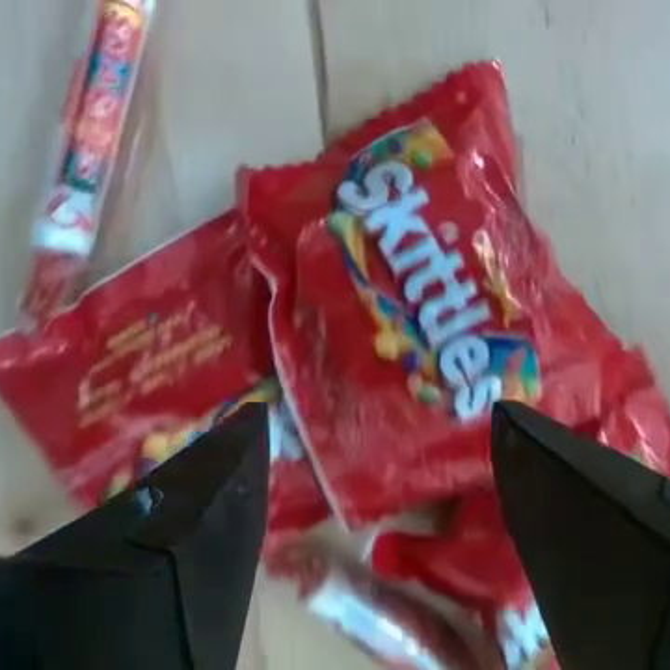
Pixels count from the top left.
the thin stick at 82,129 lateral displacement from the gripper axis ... Left by 0.062 m
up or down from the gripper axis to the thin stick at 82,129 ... Up
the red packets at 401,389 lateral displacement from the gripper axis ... Right by 0.002 m
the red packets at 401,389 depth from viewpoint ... 0.123 m
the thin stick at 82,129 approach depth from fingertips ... 0.032 m
